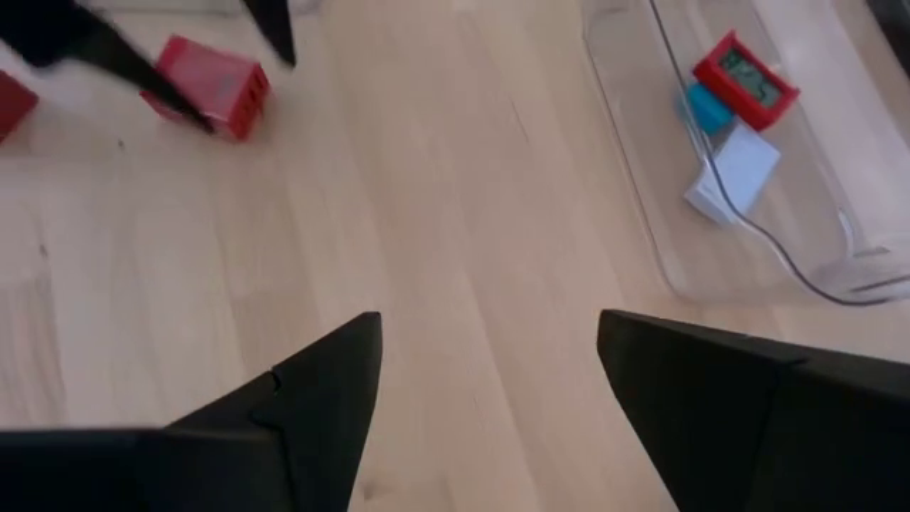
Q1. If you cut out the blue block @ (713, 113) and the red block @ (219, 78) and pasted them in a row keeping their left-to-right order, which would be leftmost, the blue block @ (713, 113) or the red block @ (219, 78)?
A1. the red block

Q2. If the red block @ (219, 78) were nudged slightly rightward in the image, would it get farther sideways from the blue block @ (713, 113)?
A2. no

